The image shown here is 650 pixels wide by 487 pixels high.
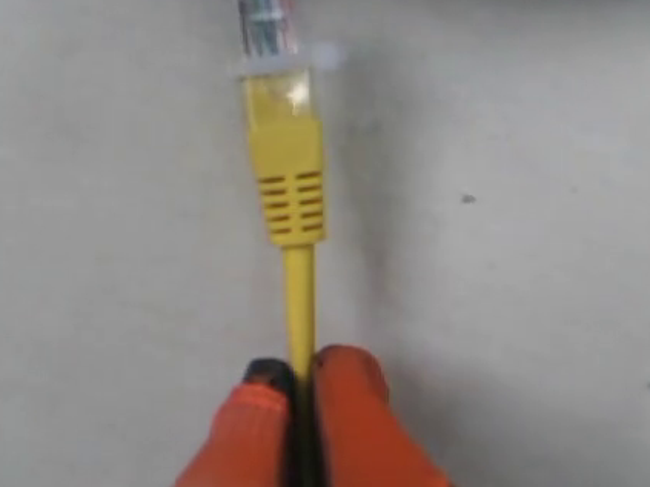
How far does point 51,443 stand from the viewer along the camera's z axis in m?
0.146

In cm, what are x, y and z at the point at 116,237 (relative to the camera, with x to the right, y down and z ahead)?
(-3.9, -0.1, 14.1)

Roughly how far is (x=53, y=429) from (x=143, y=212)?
0.045 m

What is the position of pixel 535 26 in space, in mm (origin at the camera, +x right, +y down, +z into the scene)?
(38, -40, 139)

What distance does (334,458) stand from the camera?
86 millimetres

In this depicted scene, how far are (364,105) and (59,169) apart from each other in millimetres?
58

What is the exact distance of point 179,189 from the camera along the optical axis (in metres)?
0.140

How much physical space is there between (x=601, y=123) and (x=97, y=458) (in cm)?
11.4

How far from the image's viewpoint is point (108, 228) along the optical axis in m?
0.141

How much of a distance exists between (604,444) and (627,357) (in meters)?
0.018

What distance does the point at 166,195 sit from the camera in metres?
0.140

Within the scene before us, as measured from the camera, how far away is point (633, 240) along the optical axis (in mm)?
145

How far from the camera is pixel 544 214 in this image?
144mm

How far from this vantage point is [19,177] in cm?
13.9

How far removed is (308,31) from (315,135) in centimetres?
3.8

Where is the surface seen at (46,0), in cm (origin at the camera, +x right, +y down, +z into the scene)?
(-5.1, -4.4, 13.5)

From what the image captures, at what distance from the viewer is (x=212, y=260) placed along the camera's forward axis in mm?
142

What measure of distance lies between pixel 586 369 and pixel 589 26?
0.210 feet
